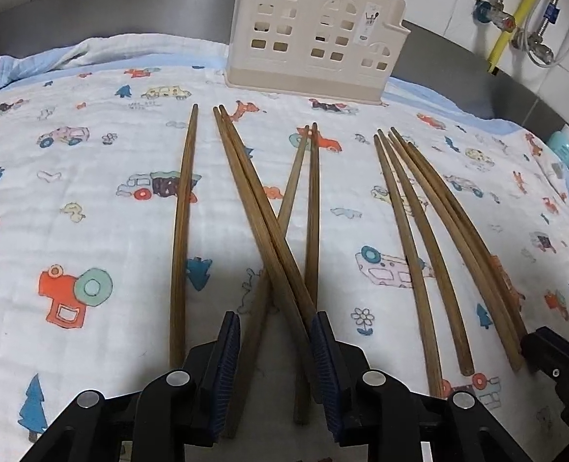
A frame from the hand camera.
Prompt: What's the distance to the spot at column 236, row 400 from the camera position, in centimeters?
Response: 11.2 cm

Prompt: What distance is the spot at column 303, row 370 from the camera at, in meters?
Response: 0.127 m

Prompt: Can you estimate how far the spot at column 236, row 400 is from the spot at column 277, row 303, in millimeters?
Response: 52 mm

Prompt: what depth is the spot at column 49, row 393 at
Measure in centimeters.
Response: 8.8 cm

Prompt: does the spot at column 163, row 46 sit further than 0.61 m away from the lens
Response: nope

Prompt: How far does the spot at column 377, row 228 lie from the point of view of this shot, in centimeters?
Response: 19.8 cm

